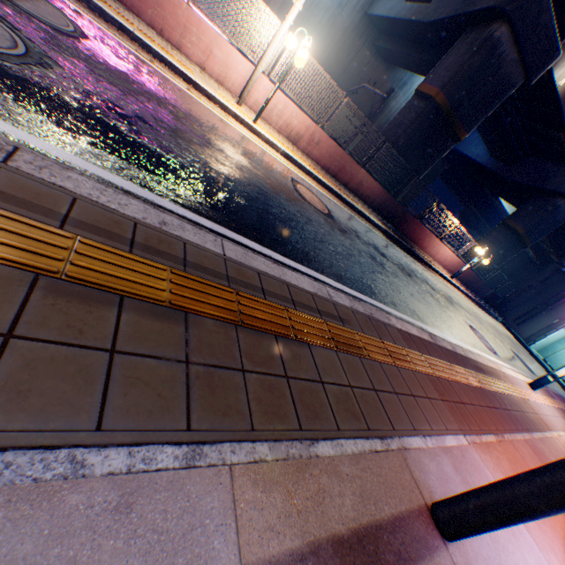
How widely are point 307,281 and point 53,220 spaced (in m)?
2.20

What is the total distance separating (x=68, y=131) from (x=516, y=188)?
27619 mm

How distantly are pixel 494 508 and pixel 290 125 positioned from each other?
416 inches

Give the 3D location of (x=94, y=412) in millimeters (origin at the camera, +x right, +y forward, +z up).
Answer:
(-694, 1045, -482)

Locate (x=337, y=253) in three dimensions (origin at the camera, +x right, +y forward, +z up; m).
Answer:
(1.05, 5.38, 0.55)

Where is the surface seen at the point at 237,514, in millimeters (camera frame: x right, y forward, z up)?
(-181, 1125, -923)

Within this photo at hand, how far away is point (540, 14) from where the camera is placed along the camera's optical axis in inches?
416

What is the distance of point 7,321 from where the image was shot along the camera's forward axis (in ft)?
3.48

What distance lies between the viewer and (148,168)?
9.65ft

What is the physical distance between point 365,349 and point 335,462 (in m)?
1.39

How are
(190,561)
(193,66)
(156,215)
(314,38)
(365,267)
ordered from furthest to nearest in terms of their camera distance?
(314,38) > (193,66) > (365,267) > (156,215) > (190,561)

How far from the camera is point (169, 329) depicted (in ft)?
4.93

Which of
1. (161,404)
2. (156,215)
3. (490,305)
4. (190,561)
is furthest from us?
(490,305)

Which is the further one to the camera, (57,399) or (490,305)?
(490,305)

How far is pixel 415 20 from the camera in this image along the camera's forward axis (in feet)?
43.8

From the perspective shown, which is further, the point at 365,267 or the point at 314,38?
the point at 314,38

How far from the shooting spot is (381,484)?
69.0 inches

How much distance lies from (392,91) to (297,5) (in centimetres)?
633

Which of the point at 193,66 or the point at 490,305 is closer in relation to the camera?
the point at 193,66

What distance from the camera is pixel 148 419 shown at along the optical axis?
3.76ft

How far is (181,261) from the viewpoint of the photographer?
6.36 feet

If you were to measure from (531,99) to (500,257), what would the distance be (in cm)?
1055

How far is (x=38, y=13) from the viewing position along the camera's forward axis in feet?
12.5
